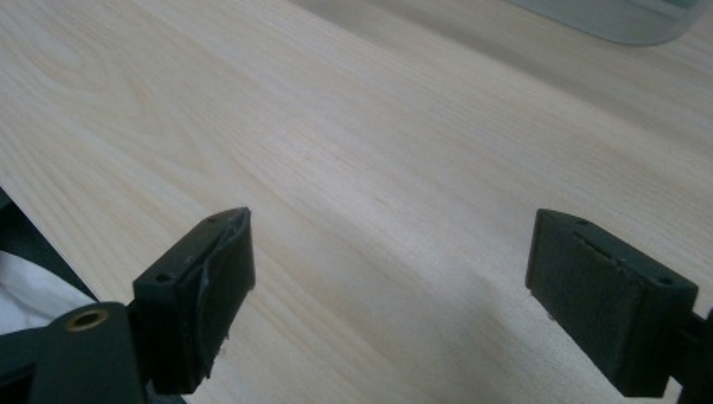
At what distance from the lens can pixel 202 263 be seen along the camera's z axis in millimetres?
68

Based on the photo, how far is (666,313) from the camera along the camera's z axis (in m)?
0.062

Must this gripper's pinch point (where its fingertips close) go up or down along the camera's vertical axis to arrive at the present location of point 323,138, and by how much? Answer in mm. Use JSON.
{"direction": "up", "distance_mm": 33}

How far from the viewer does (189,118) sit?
0.555 feet

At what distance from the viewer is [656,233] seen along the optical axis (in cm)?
12.9

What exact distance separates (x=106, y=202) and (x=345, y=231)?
10.5 centimetres

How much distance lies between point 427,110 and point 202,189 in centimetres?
10.2

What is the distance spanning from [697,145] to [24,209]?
279mm

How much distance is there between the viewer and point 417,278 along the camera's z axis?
130 millimetres

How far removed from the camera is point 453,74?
164 mm

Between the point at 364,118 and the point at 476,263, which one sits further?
the point at 364,118

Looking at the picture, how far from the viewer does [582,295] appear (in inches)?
3.00

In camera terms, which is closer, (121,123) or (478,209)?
(478,209)

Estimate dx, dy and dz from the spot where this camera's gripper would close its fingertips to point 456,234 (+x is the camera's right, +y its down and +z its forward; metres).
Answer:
(0.028, 0.006, 0.023)

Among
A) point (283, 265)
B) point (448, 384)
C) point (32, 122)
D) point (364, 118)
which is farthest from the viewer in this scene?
point (32, 122)

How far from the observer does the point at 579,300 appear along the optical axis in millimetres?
77

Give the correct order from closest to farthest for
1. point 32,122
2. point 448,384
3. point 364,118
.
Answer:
point 448,384, point 364,118, point 32,122

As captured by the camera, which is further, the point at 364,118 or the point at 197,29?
the point at 197,29

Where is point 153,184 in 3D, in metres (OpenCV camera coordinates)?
(-0.087, -0.007, 0.157)

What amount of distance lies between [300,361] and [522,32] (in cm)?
17.1

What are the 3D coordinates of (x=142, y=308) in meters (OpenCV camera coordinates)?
(-0.036, 0.018, 0.062)

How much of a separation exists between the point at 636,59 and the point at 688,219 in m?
0.074

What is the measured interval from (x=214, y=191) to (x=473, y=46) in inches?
5.26

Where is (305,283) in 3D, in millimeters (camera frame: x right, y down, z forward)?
(-18, 30, 133)

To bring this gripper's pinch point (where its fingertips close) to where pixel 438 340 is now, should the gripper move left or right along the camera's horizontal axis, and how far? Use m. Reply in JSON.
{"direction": "right", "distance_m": 0.019}

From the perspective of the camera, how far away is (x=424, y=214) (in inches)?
5.49

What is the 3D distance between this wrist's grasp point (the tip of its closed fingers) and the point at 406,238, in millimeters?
27
